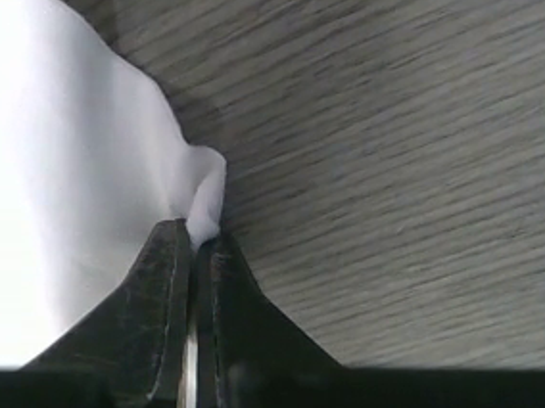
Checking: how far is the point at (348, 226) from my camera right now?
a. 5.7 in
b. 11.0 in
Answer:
a
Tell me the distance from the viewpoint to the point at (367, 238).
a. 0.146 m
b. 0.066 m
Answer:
a
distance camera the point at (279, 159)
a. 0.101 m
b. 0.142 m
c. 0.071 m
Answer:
b
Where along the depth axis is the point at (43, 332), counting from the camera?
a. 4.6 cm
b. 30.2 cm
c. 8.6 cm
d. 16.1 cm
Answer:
d
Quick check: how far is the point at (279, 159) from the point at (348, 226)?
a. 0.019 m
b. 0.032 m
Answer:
a
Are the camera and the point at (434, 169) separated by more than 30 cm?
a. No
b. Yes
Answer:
a
